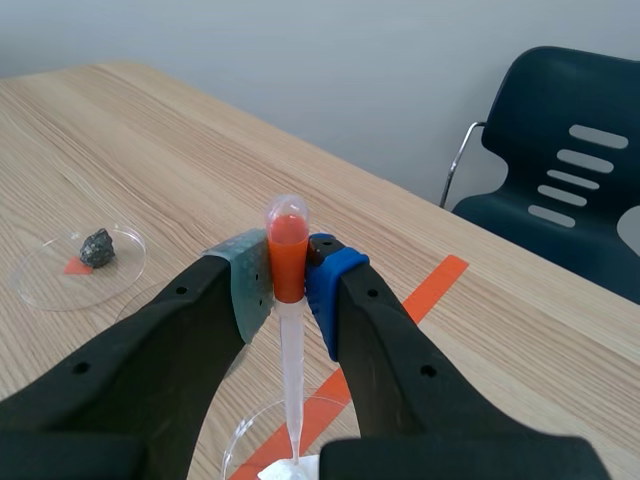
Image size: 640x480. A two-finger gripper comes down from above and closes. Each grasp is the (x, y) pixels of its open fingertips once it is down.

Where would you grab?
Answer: [[53, 257], [139, 240]]

